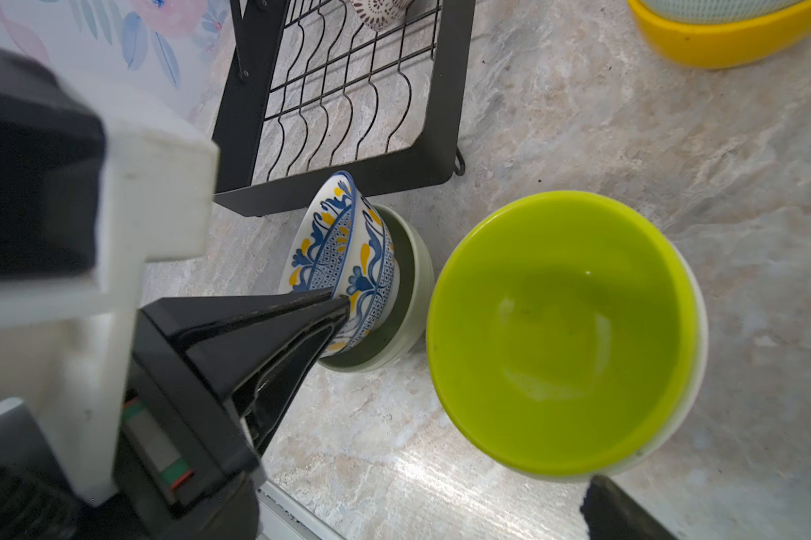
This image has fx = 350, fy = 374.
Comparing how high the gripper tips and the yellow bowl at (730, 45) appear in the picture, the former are lower.
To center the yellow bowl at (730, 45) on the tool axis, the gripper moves 5.9 in right and 4.5 in up.
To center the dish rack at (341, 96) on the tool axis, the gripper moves 3.9 in left and 4.0 in up.
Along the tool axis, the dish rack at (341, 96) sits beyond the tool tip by 15.2 in.
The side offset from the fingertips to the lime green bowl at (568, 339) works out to 3.0 in right.
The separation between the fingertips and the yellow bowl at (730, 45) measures 9.3 in.
